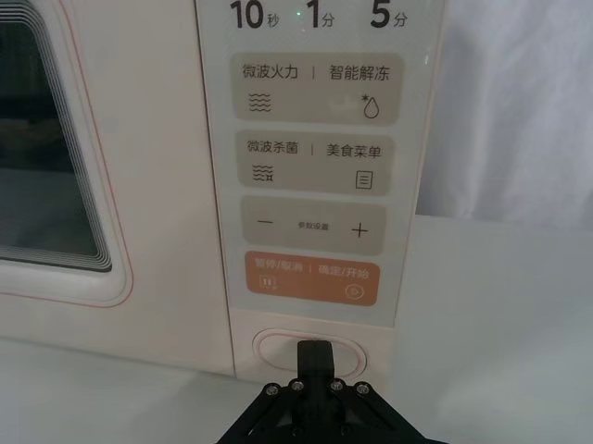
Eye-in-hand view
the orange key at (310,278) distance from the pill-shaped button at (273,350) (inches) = 2.0
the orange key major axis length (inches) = 2.3
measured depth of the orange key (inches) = 6.3
